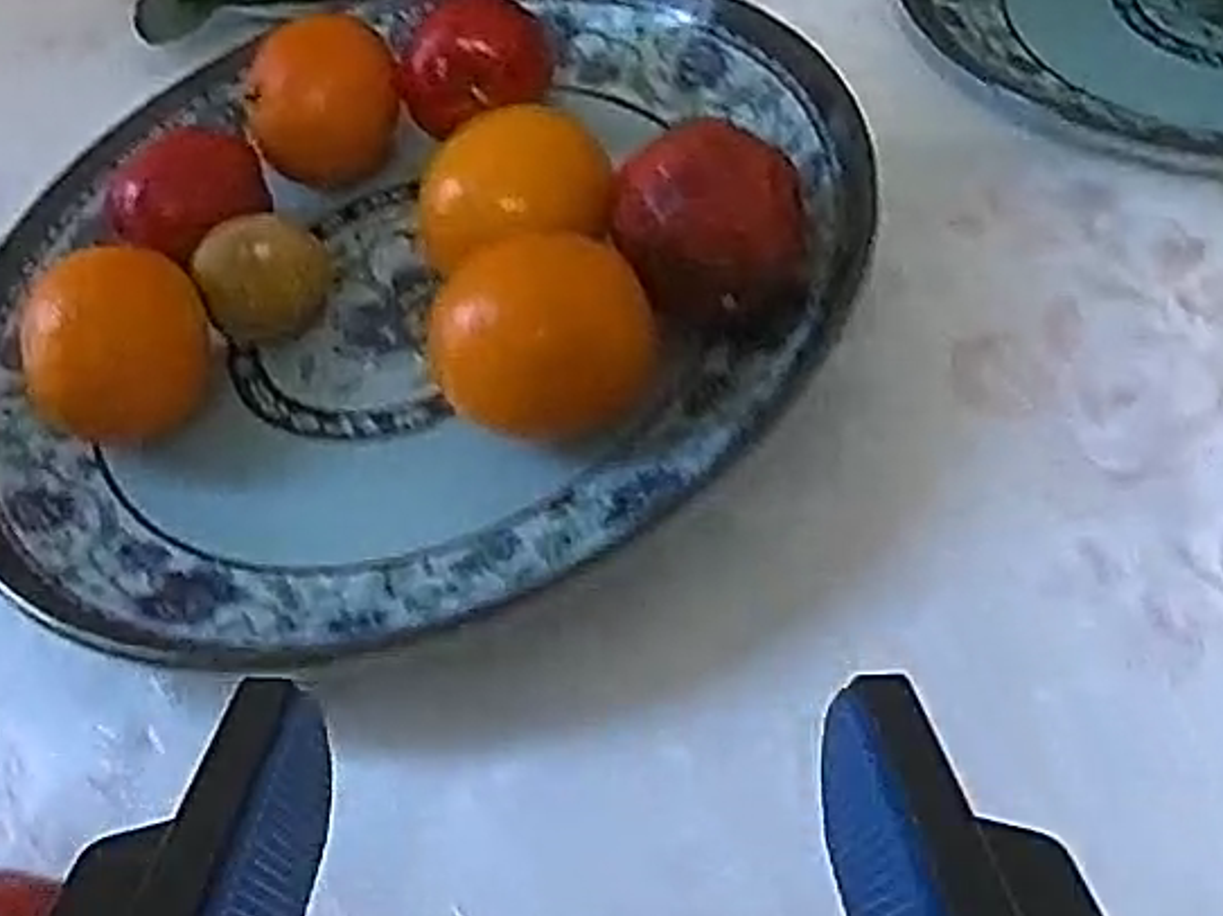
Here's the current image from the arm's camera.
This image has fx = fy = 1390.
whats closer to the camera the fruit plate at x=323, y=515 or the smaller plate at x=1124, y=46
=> fruit plate
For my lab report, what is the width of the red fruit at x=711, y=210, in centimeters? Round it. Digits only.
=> 3
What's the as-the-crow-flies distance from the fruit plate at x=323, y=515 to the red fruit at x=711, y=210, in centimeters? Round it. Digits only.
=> 8
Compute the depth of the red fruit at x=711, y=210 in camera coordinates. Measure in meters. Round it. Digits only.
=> 0.21
